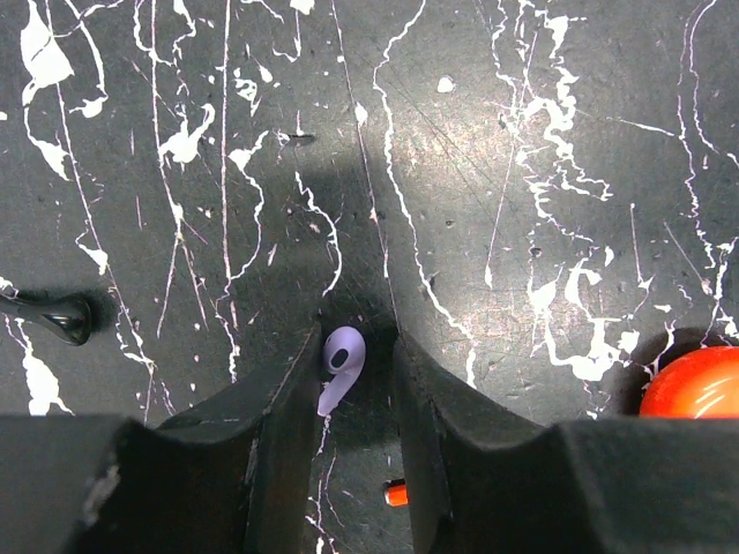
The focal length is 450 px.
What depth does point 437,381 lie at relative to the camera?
0.097 m

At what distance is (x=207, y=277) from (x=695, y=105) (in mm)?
162

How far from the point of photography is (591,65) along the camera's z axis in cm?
13.5

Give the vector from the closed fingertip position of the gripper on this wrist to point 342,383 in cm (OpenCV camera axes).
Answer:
(-0.5, 1.6, 0.5)

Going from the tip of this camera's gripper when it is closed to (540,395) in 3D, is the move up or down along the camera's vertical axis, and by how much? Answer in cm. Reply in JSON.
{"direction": "down", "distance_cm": 2.1}

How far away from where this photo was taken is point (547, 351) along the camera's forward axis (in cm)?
15.2

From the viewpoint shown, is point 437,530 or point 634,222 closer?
point 437,530

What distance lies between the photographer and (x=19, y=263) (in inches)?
5.82

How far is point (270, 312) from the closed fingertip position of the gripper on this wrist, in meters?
0.029

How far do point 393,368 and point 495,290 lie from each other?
42 mm

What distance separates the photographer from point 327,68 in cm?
13.6

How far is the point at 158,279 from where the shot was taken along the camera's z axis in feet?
0.487

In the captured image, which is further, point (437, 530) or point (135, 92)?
point (135, 92)

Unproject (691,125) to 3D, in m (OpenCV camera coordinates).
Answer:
(0.102, -0.048, 0.138)

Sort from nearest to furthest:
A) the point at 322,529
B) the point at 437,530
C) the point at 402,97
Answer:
1. the point at 437,530
2. the point at 402,97
3. the point at 322,529

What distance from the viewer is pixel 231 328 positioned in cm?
15.1

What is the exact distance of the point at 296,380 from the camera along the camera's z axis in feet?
0.320

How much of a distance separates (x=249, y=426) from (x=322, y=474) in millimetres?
103

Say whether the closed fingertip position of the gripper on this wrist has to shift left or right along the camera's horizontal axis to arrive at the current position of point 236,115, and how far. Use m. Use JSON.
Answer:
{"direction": "left", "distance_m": 0.037}

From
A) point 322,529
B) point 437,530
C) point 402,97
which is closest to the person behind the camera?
point 437,530

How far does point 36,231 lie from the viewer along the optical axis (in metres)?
0.146

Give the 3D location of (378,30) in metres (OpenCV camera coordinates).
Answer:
(0.005, -0.074, 0.134)

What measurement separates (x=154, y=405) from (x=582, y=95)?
0.568 feet

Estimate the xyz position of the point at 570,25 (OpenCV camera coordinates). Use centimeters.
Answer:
(6.2, -7.6, 13.3)

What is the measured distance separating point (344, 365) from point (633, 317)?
0.098 metres

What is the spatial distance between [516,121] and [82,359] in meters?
0.163

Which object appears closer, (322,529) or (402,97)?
(402,97)
